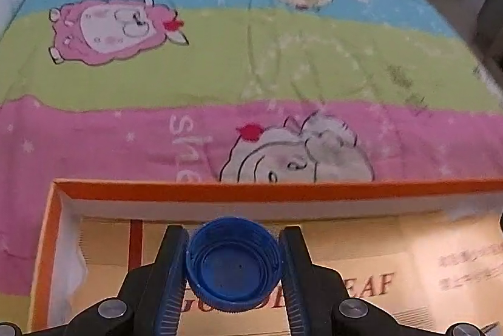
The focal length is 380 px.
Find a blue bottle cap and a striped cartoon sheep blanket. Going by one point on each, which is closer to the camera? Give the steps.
Blue bottle cap: pixel (235, 266), depth ≈ 11.3 cm
Striped cartoon sheep blanket: pixel (244, 52), depth ≈ 29.5 cm
Comparison: 11.3 < 29.5
Closer: blue bottle cap
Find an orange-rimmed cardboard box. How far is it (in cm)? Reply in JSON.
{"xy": [292, 192], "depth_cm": 17.9}
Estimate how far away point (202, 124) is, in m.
0.24
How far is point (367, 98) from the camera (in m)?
0.28
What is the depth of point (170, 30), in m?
0.30
